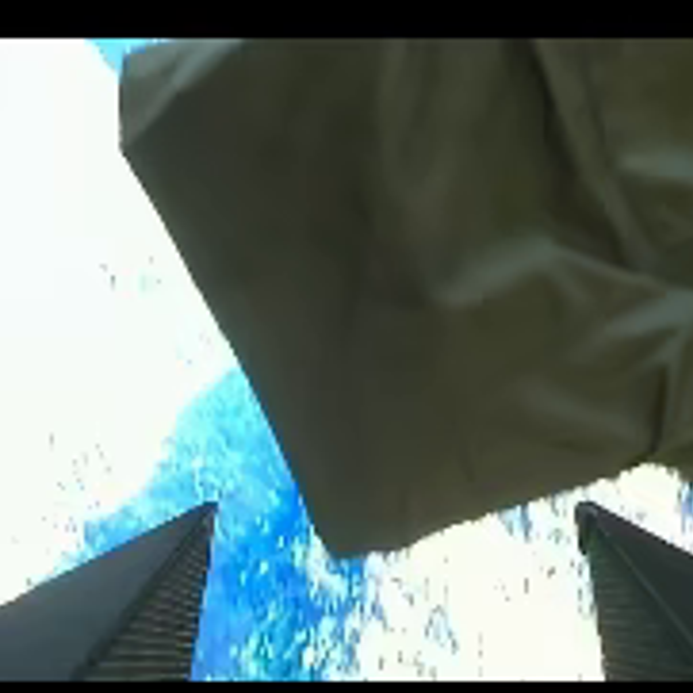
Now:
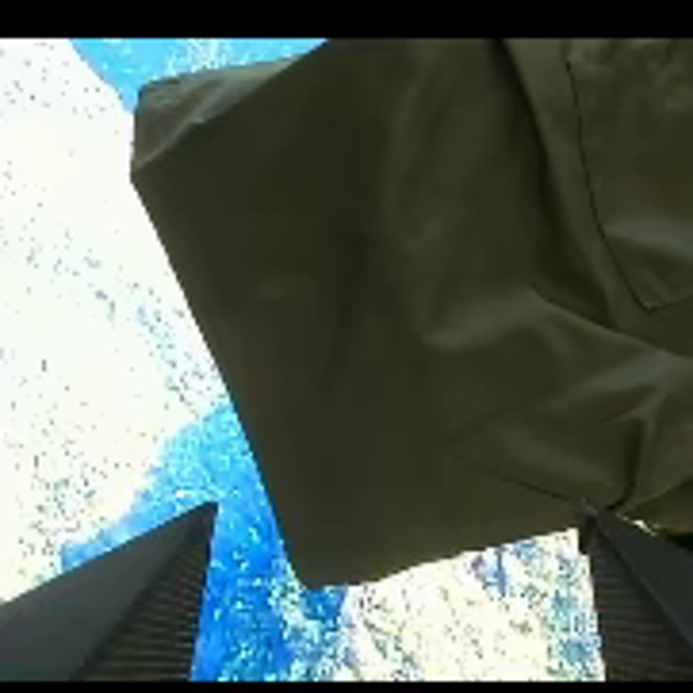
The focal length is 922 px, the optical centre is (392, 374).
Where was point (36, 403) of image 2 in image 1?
[45, 383]
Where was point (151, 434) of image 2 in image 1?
[163, 404]
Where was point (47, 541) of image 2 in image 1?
[70, 519]
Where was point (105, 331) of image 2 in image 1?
[107, 303]
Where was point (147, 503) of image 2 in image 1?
[166, 474]
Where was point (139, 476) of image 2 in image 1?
[156, 447]
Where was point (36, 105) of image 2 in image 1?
[16, 78]
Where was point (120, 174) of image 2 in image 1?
[108, 141]
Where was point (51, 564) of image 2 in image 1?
[75, 542]
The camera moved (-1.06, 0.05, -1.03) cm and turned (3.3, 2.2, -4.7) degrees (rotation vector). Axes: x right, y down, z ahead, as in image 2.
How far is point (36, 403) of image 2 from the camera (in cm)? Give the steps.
Same point in image 1: (45, 383)
Lens distortion: small
Corrected for the turn = (45, 383) rotated by (-3.3, -2.2, 4.7) degrees = (2, 406)
Disparity in x = 2 - 36 = -34 px
Pixels from centre = 2 - 392 = -390 px
Depth = (focal length · move right - pixels from centre · move ahead) / disparity = (922 · (-1.06) - (-390) · (-1.03)) / (-34) = (-977.32 - 401.7) / (-34) = -1379.02 / (-34) = 40.6 cm
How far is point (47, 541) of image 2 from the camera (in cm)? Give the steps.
Same point in image 1: (70, 519)
Lens distortion: small
Corrected for the turn = (70, 519) rotated by (-3.3, -2.2, 4.7) degrees = (13, 547)
Disparity in x = 13 - 47 = -34 px
Pixels from centre = 13 - 392 = -379 px
Depth = (focal length · move right - pixels from centre · move ahead) / disparity = (922 · (-1.06) - (-379) · (-1.03)) / (-34) = (-977.32 - 390.37) / (-34) = -1367.69 / (-34) = 40.2 cm
